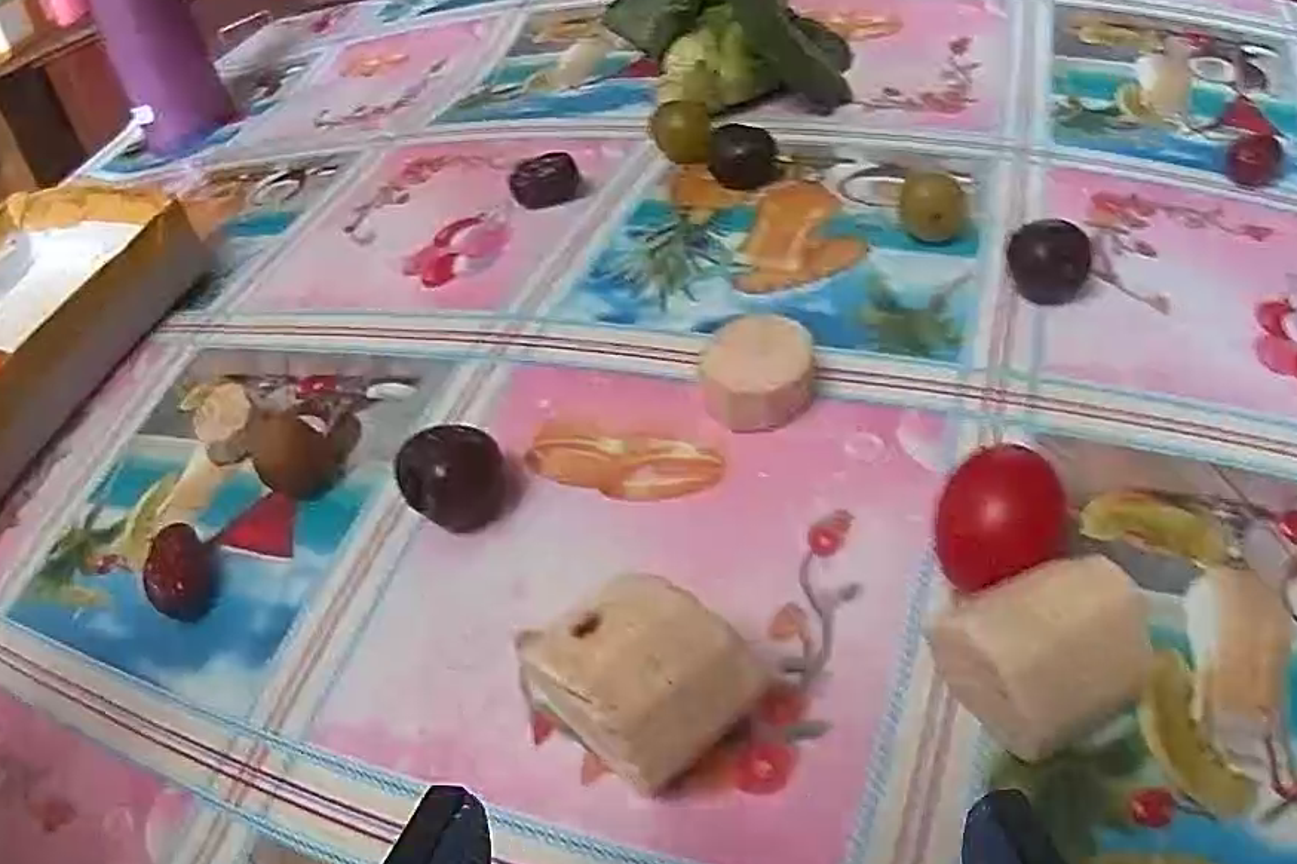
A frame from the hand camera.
Horizontally in the camera view, the space between the pale wooden block at pixel x=644, y=676 and the red tomato at pixel x=999, y=508 lies on which side of the pale wooden block at pixel x=644, y=676, left or right?
right

Sliding a ruler held flat across the picture from its top edge downward, which of the tan cut chunk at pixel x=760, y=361 or the pale wooden block at pixel x=644, y=676 does the ruler reach first?
the tan cut chunk

If the photo were a map with north at the top, would the tan cut chunk be north of the pale wooden block at pixel x=644, y=676?
yes

Should the photographer's focus distance for the pale wooden block at pixel x=644, y=676 be set nearer or farther compared with that for the tan cut chunk?
nearer

If you cut out the tan cut chunk and the red tomato at pixel x=999, y=508 and pasted them in a row keeping their left-to-right order, which would be leftmost, the red tomato at pixel x=999, y=508 or the tan cut chunk?
the tan cut chunk

